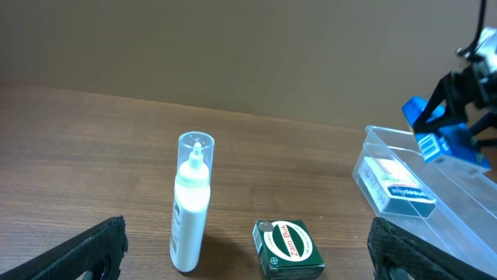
From fingertips to the bottle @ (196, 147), what's the distance?
Options: 0.110 m | 0.055 m
0.110 m
Estimate the straight-line distance from the gripper tips to the small green box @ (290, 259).
Options: 0.096 m | 0.193 m
0.193 m
